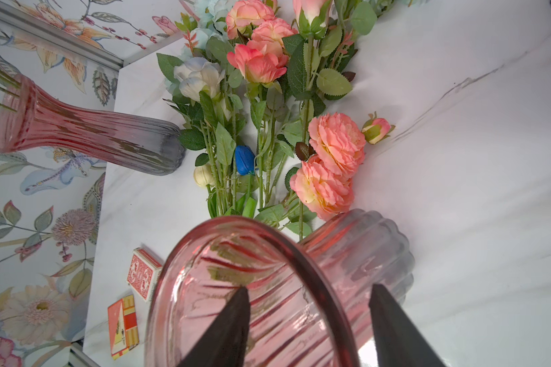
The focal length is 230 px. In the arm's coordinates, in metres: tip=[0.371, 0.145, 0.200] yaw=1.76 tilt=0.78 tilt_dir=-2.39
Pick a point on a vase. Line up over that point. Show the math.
Vase: pixel (135, 142)
Spot straight below the gripper: (385, 251)
Gap right in the picture: about -0.398 m
Gap up in the picture: about 0.151 m
Picture right, in the arm's axes = (cos(yaw), sin(yaw)) = (cos(1.76), sin(1.76)) = (-0.188, 0.982)
Picture up, in the arm's axes = (-sin(yaw), cos(yaw)) = (-0.982, -0.188)
Move = gap right * picture right + gap up * picture up = -0.398 * (-0.188, 0.982) + 0.151 * (-0.982, -0.188) = (-0.073, -0.419) m
Target = tip + move = (0.371, 0.145) + (-0.073, -0.419) = (0.298, -0.274) m
Length of the move = sqrt((-0.073)^2 + (-0.419)^2) = 0.425 m
Lined up to begin with (within 0.02 m)? 0.425 >= 0.02, so no
